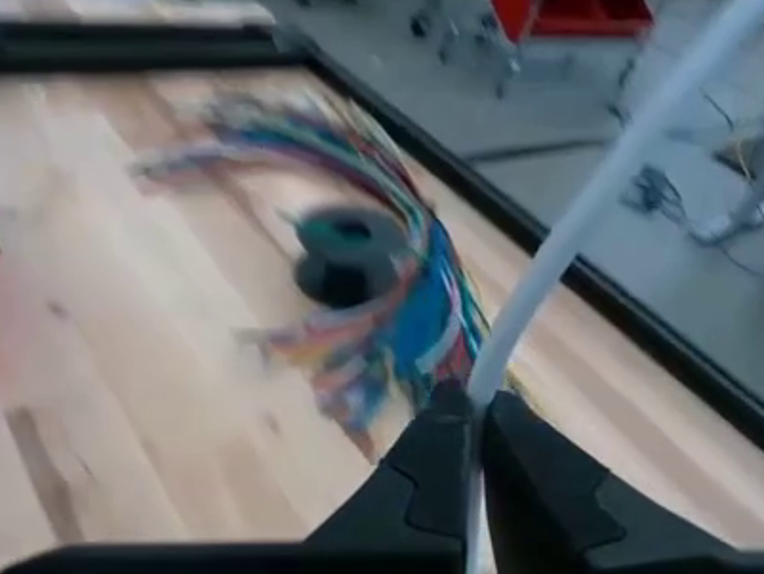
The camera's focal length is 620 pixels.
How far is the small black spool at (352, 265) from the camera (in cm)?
39.9
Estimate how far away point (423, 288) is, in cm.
38.6
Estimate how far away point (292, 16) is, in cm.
301.2
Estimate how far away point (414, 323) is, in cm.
36.3
